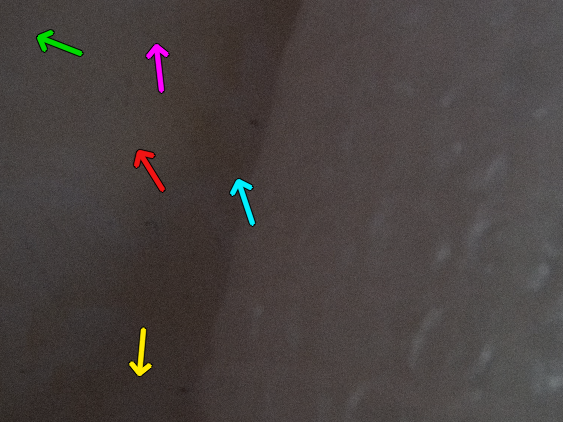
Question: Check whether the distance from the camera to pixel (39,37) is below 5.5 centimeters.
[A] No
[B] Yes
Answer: [A] No

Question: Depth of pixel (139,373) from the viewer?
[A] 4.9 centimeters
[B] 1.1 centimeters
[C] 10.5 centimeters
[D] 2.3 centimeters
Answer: [C] 10.5 centimeters

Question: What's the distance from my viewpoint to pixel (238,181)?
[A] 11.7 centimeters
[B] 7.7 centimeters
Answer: [A] 11.7 centimeters

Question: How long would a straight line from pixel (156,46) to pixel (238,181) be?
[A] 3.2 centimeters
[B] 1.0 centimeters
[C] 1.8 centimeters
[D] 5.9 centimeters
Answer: [A] 3.2 centimeters

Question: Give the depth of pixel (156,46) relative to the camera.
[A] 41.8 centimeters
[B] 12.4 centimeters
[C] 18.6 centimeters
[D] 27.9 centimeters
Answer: [B] 12.4 centimeters

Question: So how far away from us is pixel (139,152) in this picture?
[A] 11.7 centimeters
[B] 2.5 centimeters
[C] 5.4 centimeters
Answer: [A] 11.7 centimeters

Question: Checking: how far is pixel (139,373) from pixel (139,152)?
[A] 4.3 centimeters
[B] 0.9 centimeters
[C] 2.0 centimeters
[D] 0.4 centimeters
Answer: [A] 4.3 centimeters

